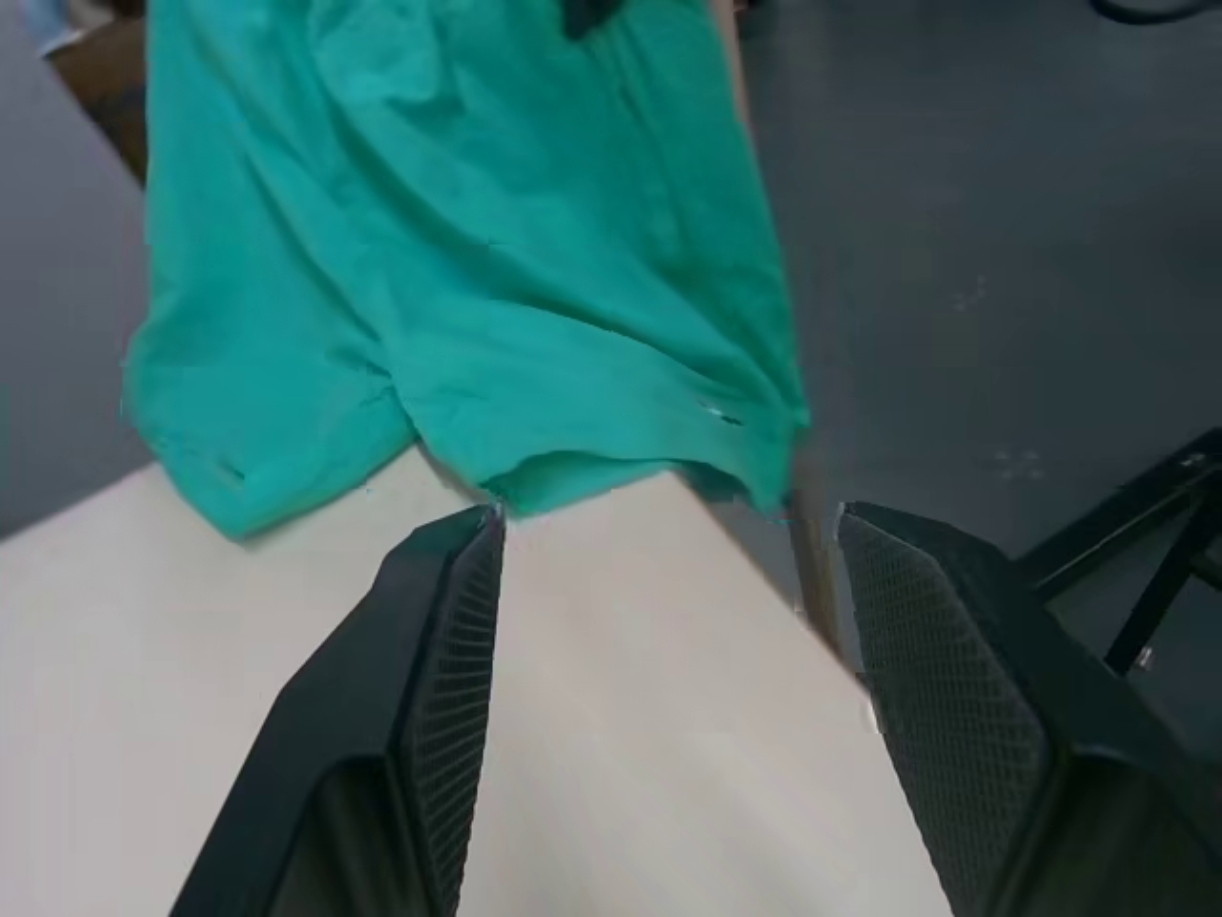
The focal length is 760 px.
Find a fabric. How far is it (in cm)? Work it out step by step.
Pixel: (447, 224)
Opposite edges: (151, 268), (779, 268)
Span in the image = 779 - 151 = 628 px
Real span ~ 31.4 cm
Depth = focal length * real span / span in the image = 760 * 31.4 / 628 = 38.0 cm
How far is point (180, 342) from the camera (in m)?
0.379
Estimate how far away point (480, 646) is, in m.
0.083
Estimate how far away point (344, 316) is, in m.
0.395
